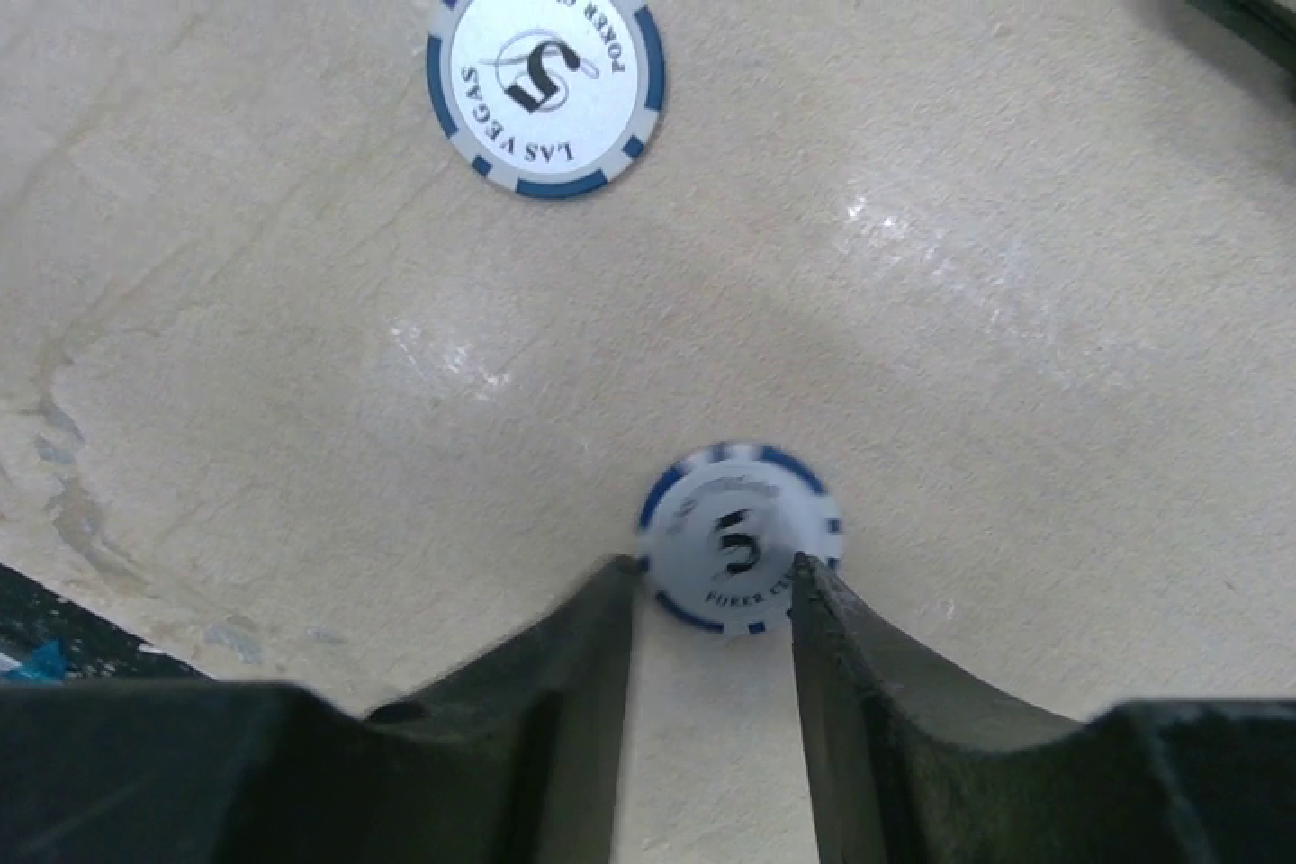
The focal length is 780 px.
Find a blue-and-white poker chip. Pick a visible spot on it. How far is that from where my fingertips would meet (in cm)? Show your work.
Where the fingertips would meet: at (713, 581), depth ≈ 14.8 cm
Blue-and-white poker chip: at (738, 512), depth ≈ 15.3 cm
Forward = object depth − fingertip depth = 15.3 − 14.8 = 0.5 cm
Right of the fingertips ≈ 0.5 cm
Down from the fingertips ≈ -1.3 cm
Straight-line distance = √(forward² + right² + down²) = √(0.5² + 0.5² + (-1.3)²) = 1.5 cm
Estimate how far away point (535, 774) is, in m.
0.068
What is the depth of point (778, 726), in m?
0.168
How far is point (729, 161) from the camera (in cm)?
13.5
